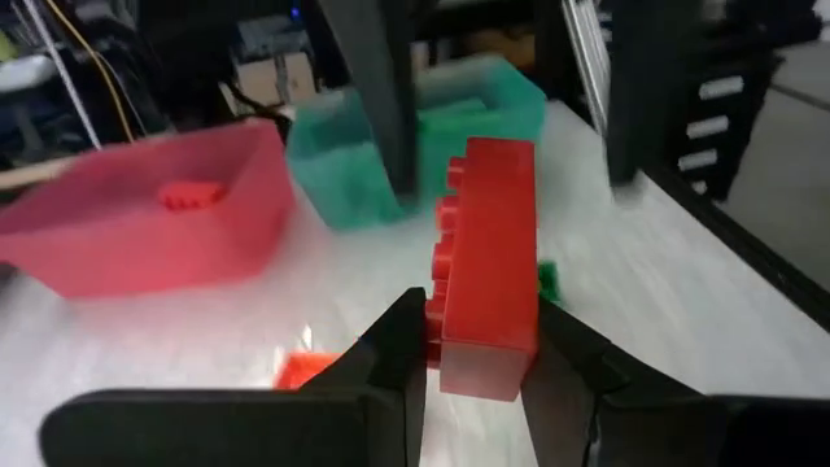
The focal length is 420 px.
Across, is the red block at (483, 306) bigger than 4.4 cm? nope
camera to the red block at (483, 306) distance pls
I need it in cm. 9 cm
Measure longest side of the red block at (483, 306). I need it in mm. 68 mm
